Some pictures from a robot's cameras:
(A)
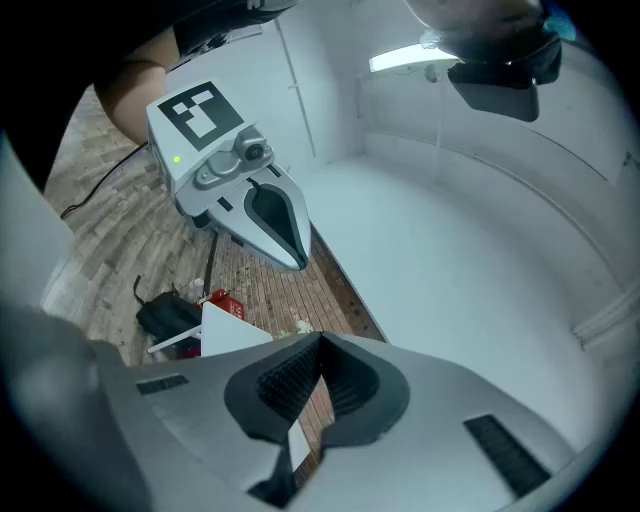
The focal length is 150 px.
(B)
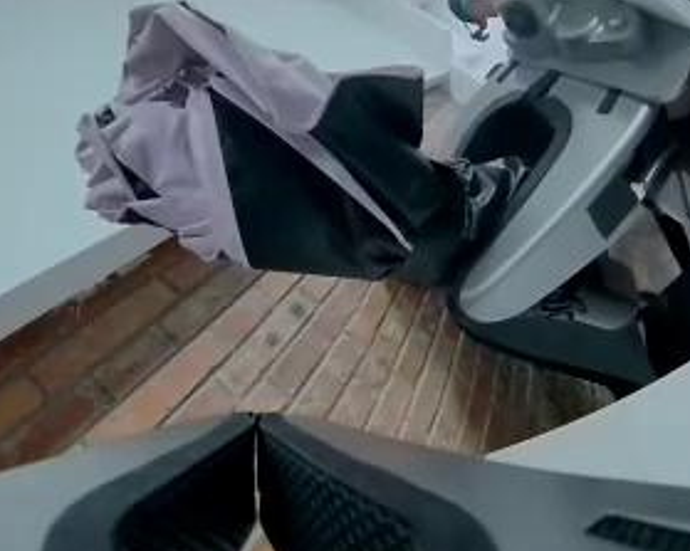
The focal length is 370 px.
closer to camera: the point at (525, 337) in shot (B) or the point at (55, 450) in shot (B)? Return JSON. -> {"answer": "point at (55, 450) in shot (B)"}
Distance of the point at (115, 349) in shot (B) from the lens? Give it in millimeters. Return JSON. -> {"answer_mm": 429}
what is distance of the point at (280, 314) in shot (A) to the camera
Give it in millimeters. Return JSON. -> {"answer_mm": 1010}
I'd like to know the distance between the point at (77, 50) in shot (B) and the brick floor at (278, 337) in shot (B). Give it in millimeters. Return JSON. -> {"answer_mm": 640}
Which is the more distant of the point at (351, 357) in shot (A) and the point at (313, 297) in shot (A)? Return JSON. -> {"answer": "point at (313, 297) in shot (A)"}
